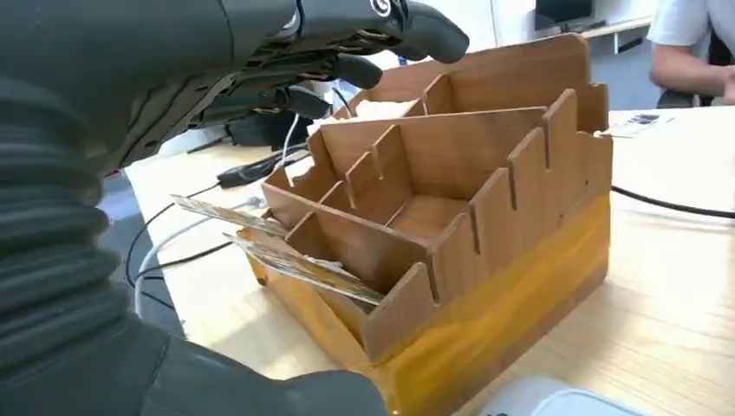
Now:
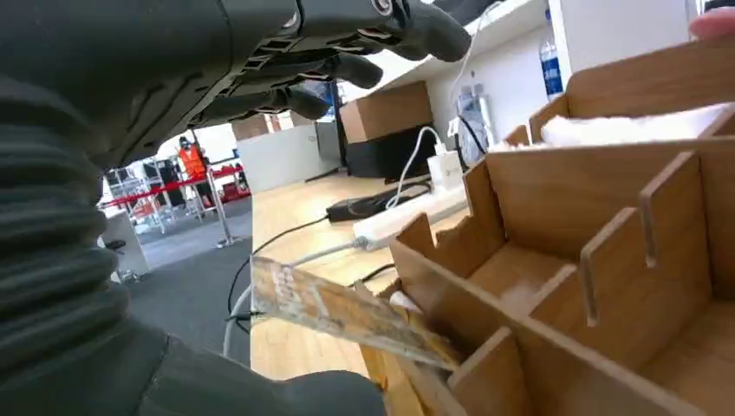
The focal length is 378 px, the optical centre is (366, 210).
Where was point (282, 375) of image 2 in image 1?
[201, 296]
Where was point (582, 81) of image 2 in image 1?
[394, 75]
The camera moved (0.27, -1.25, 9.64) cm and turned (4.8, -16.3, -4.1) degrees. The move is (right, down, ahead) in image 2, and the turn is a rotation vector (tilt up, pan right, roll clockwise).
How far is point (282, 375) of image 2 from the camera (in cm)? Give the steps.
Same point in image 1: (201, 296)
Lens distortion: small
Corrected for the turn = (201, 296) rotated by (-4.8, 16.3, 4.1) degrees = (309, 314)
Parallax in y = 314 - 375 = -61 px
Pixels from centre = 314 - 210 = 104 px
Depth = (focal length * move down - pixels from centre * move ahead) / parallax = (378 * (-1.25) - 104 * 9.64) / (-61) = (-472.5 - 1002.56) / (-61) = -1475.06 / (-61) = 24.2 cm
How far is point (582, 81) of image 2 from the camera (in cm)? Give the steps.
Same point in image 1: (394, 75)
Lens distortion: small
Corrected for the turn = (394, 75) rotated by (-4.8, 16.3, 4.1) degrees = (514, 109)
Parallax in x = 514 - 582 = -68 px
Pixels from centre = 514 - 366 = 148 px
Depth = (focal length * move right - pixels from centre * move ahead) / parallax = (378 * 0.27 - 148 * 9.64) / (-68) = (102.06 - 1426.72) / (-68) = -1324.66 / (-68) = 19.5 cm
